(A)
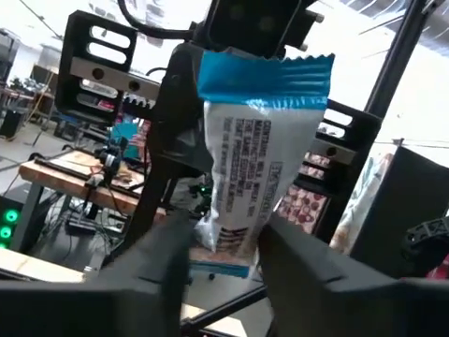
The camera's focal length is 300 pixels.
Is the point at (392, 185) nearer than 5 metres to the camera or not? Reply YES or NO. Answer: YES
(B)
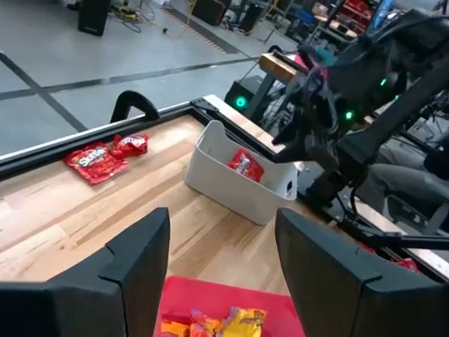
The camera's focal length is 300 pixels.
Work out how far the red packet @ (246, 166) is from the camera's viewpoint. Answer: 0.613 metres
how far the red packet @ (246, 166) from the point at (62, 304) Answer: 0.584 metres
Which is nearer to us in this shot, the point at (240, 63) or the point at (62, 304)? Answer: The point at (62, 304)
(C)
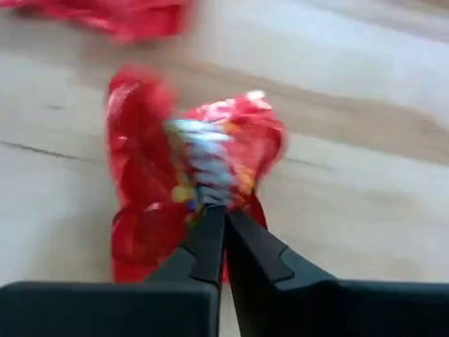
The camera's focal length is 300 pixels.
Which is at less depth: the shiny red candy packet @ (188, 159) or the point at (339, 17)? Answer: The shiny red candy packet @ (188, 159)
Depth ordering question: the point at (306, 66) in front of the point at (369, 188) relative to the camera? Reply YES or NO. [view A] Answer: YES
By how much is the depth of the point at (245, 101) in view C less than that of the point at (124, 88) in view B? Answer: 2.342 metres
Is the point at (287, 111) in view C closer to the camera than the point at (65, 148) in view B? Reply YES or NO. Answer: YES
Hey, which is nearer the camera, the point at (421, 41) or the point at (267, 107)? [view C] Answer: The point at (267, 107)
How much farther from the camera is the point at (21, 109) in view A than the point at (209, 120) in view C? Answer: 4.809 metres
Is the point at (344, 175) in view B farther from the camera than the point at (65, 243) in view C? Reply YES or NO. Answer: YES
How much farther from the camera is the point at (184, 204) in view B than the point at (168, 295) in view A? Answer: 0.451 metres
